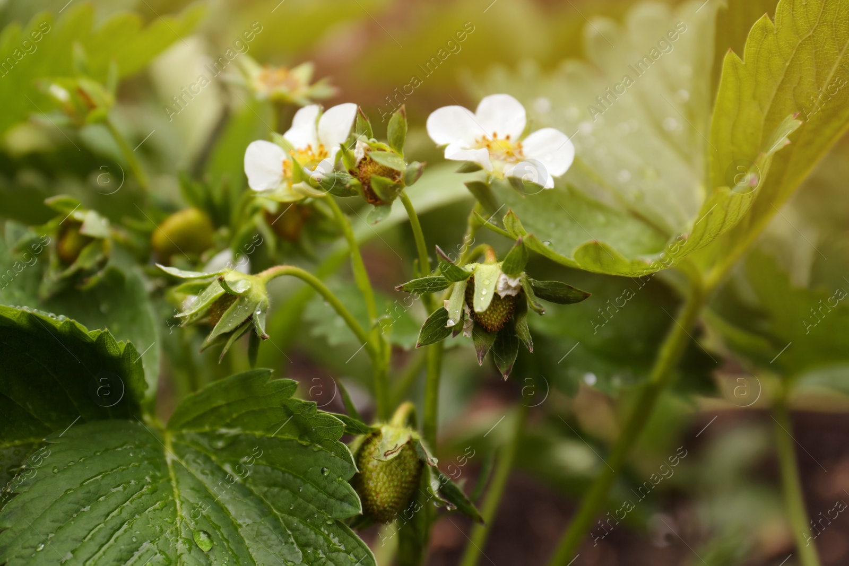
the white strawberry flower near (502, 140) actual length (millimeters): 26
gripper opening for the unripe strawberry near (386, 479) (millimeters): 15
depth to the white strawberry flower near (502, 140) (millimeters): 149
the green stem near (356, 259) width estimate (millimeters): 2
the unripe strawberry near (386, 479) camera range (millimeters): 137
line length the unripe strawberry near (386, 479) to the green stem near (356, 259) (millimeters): 39
